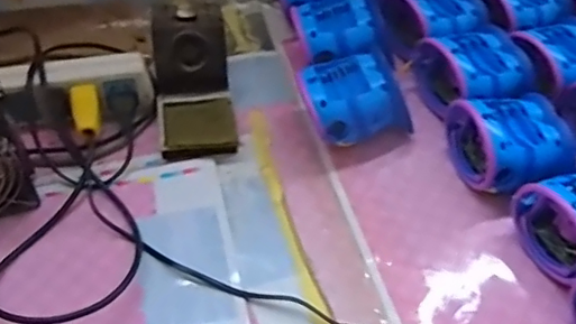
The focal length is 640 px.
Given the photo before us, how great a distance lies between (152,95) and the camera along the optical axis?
0.62 m

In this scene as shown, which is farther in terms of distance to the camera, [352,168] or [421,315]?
[352,168]

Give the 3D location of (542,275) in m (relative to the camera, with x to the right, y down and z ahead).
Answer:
(0.196, 0.088, 0.495)

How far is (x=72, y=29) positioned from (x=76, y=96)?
0.13 meters

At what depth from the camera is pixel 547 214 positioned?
19.90 inches

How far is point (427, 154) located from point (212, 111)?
20.2cm

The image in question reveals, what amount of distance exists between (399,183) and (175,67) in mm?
234

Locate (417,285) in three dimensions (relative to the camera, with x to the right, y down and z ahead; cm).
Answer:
(10.3, 9.9, 51.1)

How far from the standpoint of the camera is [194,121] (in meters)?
0.60

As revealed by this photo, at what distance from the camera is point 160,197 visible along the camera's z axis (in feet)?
1.83

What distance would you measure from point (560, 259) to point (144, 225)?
334 mm

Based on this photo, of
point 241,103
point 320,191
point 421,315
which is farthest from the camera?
point 241,103

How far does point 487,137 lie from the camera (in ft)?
1.68

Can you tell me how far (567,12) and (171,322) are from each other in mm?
493

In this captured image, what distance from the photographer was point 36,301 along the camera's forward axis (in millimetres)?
483

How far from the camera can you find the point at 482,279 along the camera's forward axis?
1.659 feet

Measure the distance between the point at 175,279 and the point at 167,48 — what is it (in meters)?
0.23

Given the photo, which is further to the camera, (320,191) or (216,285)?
(320,191)

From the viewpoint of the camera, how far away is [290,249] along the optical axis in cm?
52.6

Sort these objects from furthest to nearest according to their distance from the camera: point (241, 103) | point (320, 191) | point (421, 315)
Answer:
1. point (241, 103)
2. point (320, 191)
3. point (421, 315)

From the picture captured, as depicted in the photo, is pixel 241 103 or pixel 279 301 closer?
pixel 279 301

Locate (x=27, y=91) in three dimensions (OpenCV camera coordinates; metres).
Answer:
(-0.232, -0.062, 0.575)

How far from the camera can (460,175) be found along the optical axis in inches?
22.25
